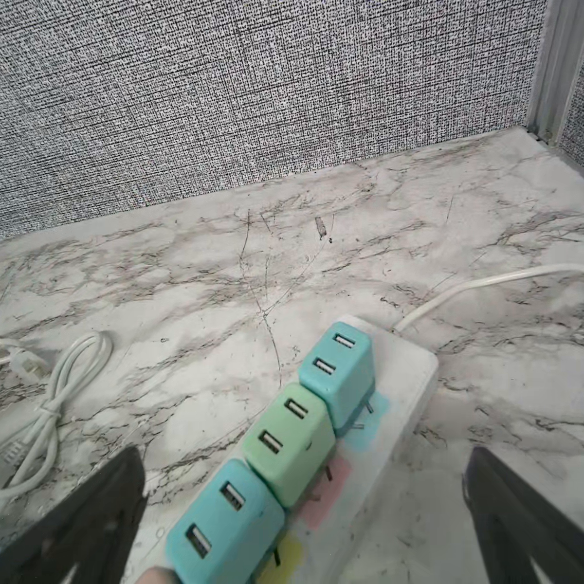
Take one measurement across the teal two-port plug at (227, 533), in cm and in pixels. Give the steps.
Actual size ≈ 3.9 cm
Endpoints: (190, 504), (261, 559)
Size in the image = sqrt((261 - 190)^2 + (559 - 504)^2) = 90 px
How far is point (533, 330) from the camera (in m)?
0.245
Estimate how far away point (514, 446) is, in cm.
19.5
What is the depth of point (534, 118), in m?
0.494
